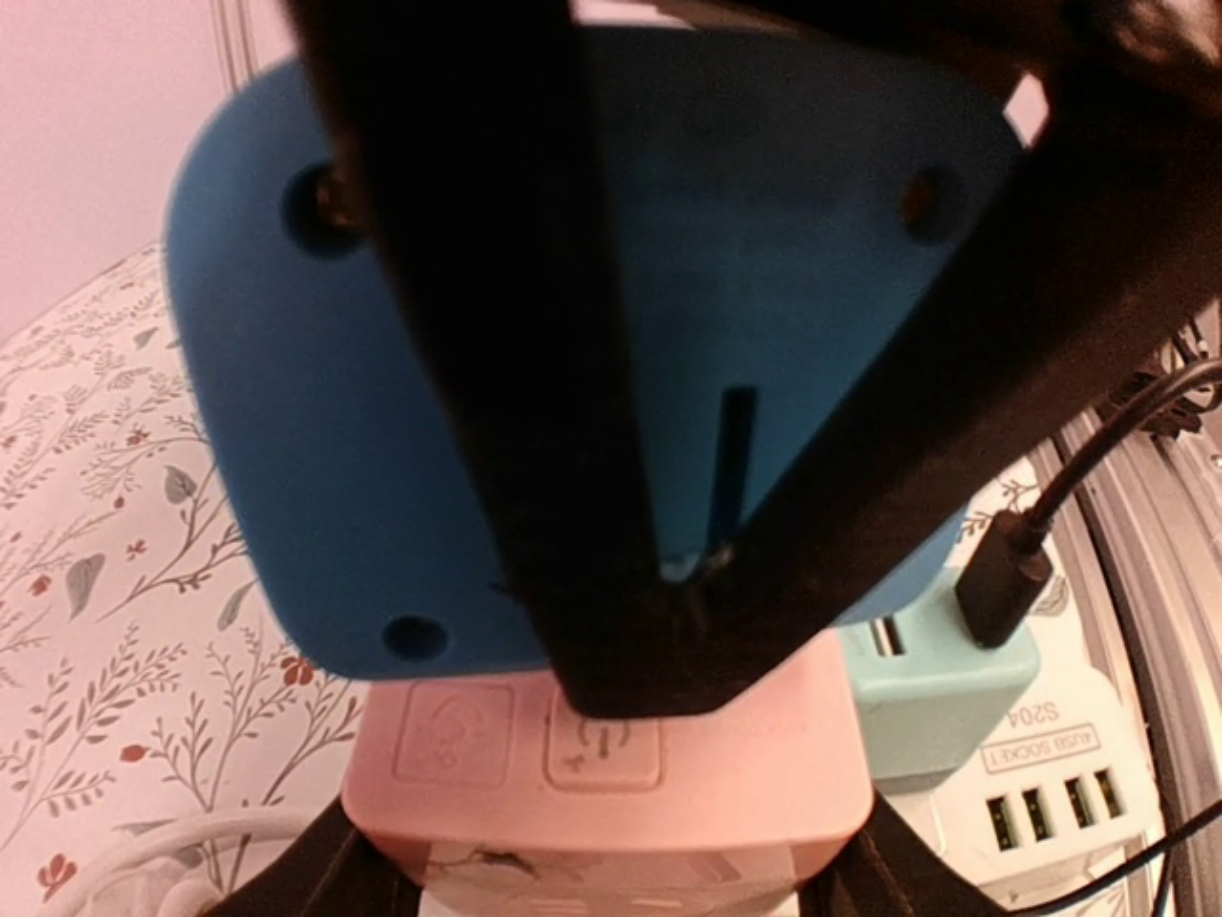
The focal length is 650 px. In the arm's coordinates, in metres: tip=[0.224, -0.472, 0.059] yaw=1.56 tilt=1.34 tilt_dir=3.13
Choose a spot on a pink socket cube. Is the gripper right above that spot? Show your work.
Pink socket cube: pixel (611, 765)
Where the gripper would land: (607, 785)
Error right in the image ≈ 0.001 m
Error up in the image ≈ -0.012 m, after correcting for the viewing angle (in raw pixels, the point is above the landing spot)
Image right, in the arm's axes = (cos(yaw), sin(yaw)) = (cos(1.56), sin(1.56)) = (0.011, 1.000)
Image up, in the arm's axes = (-sin(yaw), cos(yaw)) = (-1.000, 0.011)
Move = error right * image right + error up * image up = 0.001 * (0.011, 1.000) + (-0.012) * (-1.000, 0.011) = (0.012, 0.001) m
Goal = tip + move = (0.224, -0.472) + (0.012, 0.001) = (0.236, -0.471) m
Length of the move = sqrt(0.012^2 + 0.001^2) = 0.012 m
Lined up (within 0.02 m)? 0.012 < 0.02, so yes
